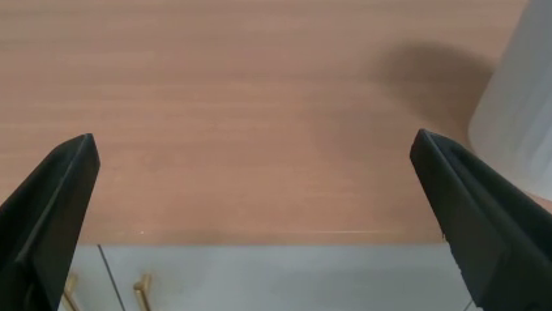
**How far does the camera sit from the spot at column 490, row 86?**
approximately 427 millimetres

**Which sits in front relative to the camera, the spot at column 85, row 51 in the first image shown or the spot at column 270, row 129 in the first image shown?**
the spot at column 270, row 129 in the first image shown

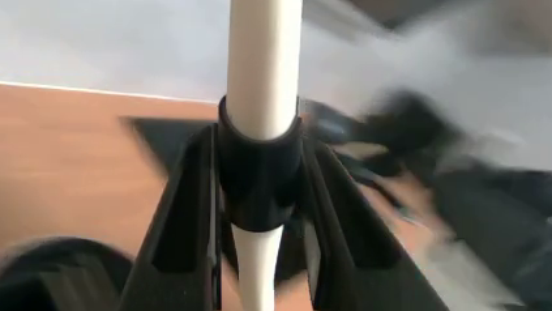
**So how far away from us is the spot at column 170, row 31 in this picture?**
approximately 785 millimetres

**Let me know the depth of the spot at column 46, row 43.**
approximately 633 millimetres

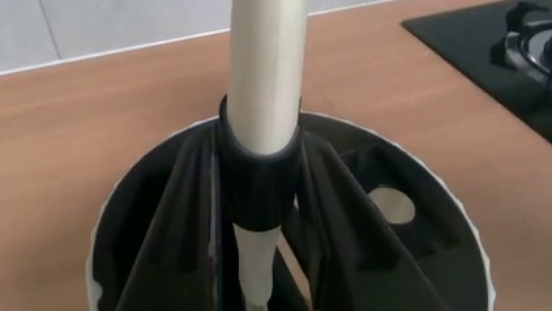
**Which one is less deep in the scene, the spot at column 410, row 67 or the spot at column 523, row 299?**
the spot at column 523, row 299

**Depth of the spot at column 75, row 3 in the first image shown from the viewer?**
approximately 717 millimetres

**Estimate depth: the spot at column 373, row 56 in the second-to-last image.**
approximately 1262 millimetres

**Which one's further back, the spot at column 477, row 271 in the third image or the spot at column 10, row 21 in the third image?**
the spot at column 10, row 21 in the third image

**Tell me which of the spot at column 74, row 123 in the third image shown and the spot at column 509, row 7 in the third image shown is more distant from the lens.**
the spot at column 509, row 7 in the third image shown

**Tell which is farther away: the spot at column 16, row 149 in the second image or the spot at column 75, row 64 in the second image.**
the spot at column 75, row 64 in the second image

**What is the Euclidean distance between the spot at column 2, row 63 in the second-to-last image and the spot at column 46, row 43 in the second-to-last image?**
approximately 73 millimetres

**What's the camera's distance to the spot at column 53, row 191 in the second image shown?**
approximately 532 millimetres

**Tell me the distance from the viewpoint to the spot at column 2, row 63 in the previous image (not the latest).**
approximately 607 millimetres

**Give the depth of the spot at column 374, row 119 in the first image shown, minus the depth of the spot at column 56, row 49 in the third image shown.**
-80 millimetres

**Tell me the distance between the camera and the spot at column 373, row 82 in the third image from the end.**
approximately 549 millimetres

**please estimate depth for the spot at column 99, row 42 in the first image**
approximately 610 millimetres

